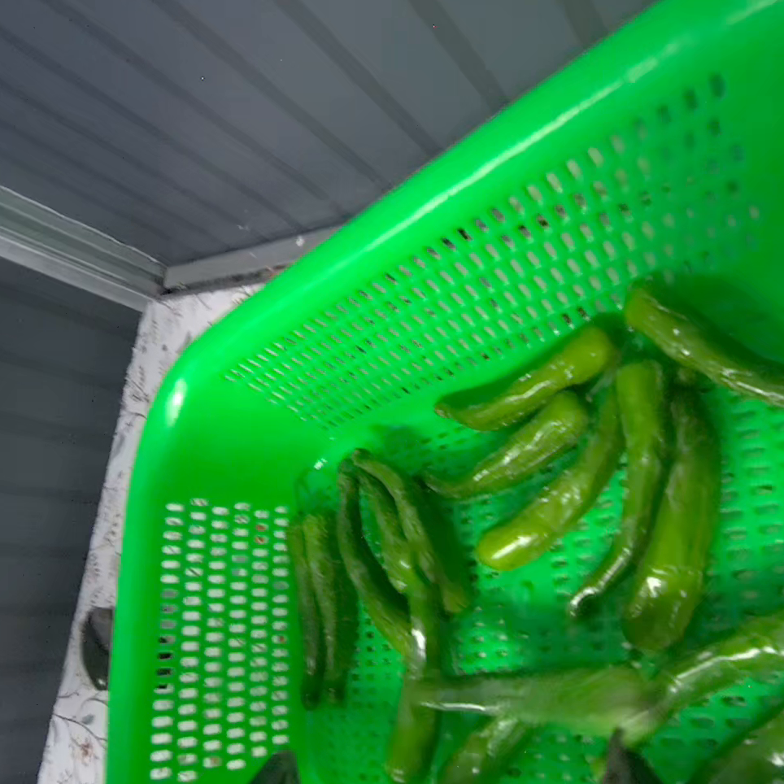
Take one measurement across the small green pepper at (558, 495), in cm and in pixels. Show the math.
Real size ≈ 7.5 cm
Edges: (495, 569), (620, 425)
Size in pixels = sqrt((620 - 495)^2 + (569 - 425)^2) = 191 px
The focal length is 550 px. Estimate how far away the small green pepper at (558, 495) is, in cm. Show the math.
Depth = focal length * real size / size in pixels = 550 * 7.5 / 191 = 21.6 cm
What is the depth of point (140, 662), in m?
0.27
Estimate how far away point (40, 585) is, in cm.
54.6
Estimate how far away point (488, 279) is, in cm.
21.4
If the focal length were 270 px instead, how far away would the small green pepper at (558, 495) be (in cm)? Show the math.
Depth = focal length * real size / size in pixels = 270 * 7.5 / 191 = 10.6 cm
